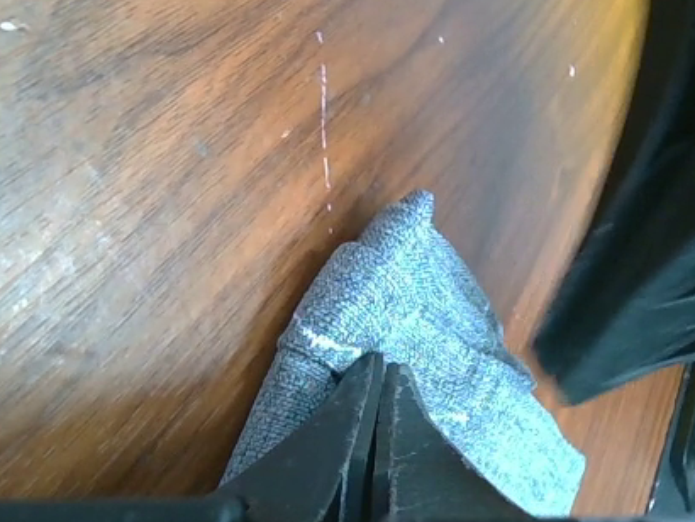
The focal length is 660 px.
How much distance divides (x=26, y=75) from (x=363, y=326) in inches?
3.04

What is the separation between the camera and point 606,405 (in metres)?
0.321

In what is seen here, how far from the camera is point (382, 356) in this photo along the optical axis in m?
0.147

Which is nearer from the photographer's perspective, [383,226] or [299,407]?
[299,407]

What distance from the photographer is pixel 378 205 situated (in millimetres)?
167

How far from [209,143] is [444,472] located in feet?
0.245

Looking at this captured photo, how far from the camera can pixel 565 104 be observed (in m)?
0.263

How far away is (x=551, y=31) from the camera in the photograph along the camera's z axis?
0.249 m

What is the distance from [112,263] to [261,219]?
3.4 centimetres

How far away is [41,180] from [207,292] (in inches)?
1.39

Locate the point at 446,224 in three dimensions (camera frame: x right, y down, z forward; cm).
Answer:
(2.9, -1.1, 19.2)

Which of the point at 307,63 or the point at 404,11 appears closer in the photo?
the point at 307,63

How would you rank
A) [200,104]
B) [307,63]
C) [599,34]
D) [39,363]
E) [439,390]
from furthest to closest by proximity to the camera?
[599,34] > [439,390] > [307,63] > [200,104] > [39,363]

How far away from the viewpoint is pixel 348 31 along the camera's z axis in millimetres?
155

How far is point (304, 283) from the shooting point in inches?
5.78

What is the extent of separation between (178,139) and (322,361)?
0.169ft

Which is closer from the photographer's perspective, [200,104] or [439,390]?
[200,104]

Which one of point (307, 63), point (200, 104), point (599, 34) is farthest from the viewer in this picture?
point (599, 34)

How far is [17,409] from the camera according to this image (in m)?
0.101

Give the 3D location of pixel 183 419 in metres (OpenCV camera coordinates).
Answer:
(-0.029, 0.029, 0.123)

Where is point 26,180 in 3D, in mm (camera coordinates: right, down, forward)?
(-46, -12, 101)

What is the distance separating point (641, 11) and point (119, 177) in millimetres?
327

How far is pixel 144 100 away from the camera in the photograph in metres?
0.115
